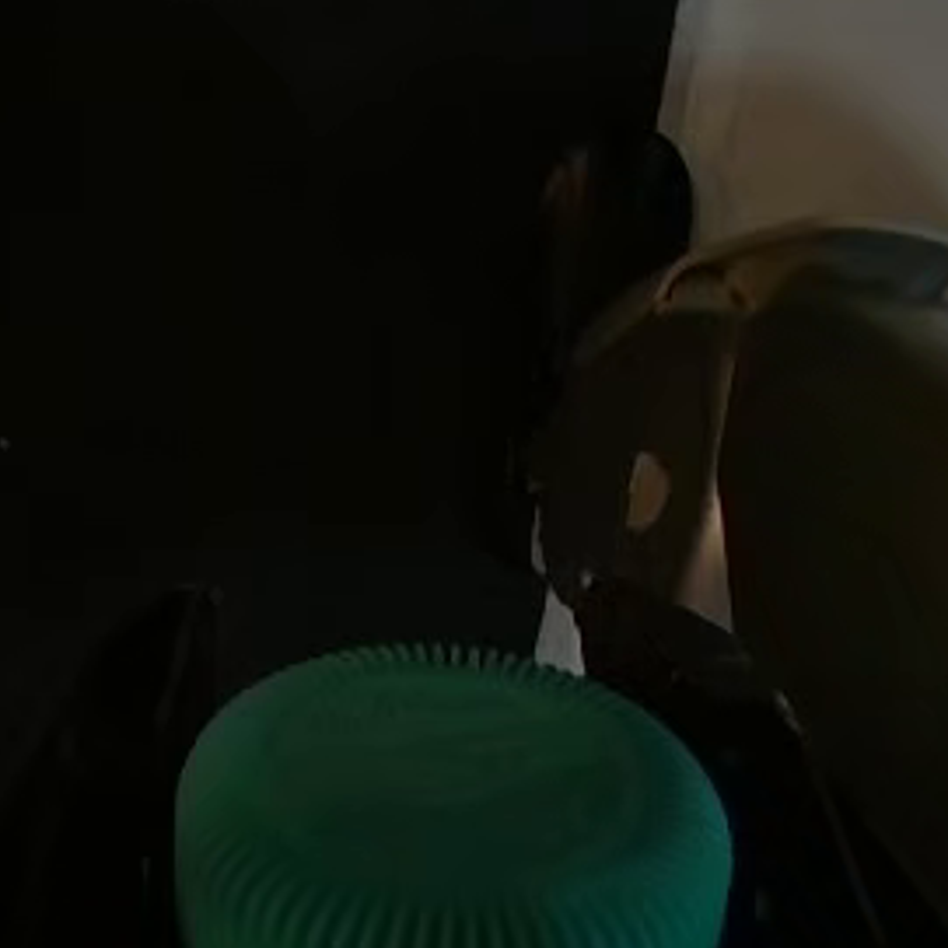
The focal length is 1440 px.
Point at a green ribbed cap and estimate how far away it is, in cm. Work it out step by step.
Pixel: (453, 862)
Endpoints: (183, 932), (718, 932)
Size in pixels = 718 - 183 = 535 px
True size ≈ 2.6 cm
Distance = focal length * true size / size in pixels = 1440 * 2.6 / 535 = 7.0 cm
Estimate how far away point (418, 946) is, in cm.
7.1
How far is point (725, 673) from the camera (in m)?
0.088
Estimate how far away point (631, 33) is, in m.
0.606
